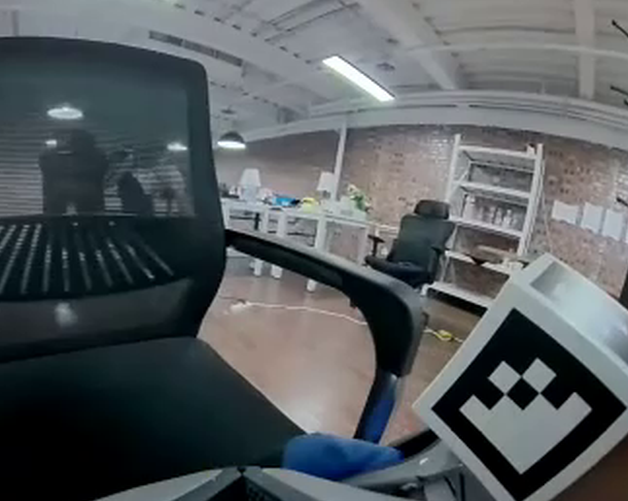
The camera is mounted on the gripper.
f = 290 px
Going straight from pixel (280, 356) to the blue cloth near (343, 459) covers 1.34m.
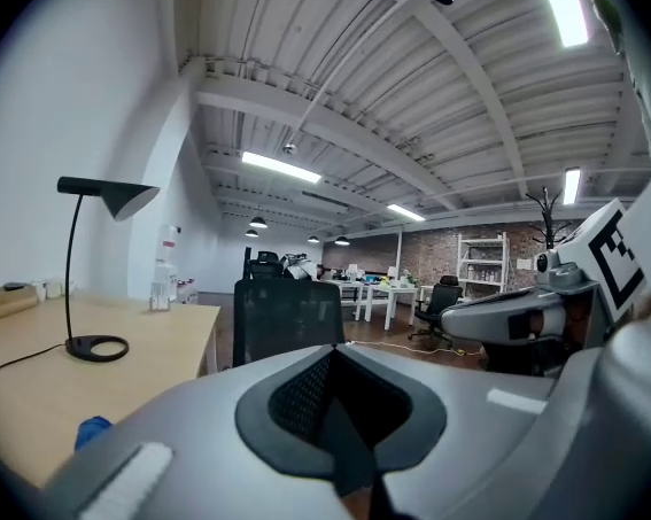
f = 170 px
Going straight from the chair near (286, 324) to pixel (355, 276) covers 2.95m.
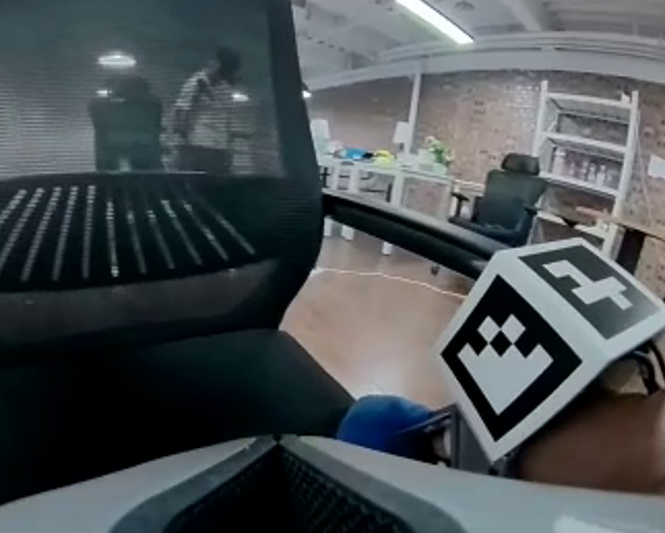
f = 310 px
Going straight from the seat near (102, 410) to pixel (188, 368) covers 0.11m.
